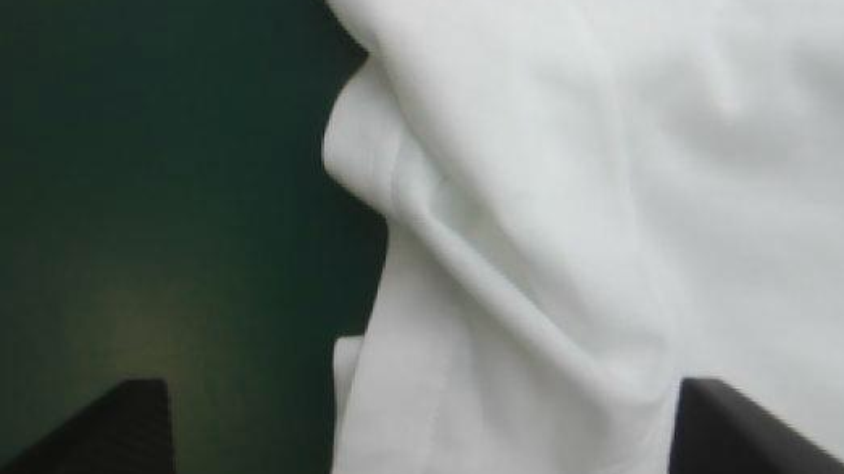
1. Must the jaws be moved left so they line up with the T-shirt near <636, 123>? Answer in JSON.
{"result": false}
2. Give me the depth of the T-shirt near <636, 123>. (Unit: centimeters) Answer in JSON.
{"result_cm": 21.9}
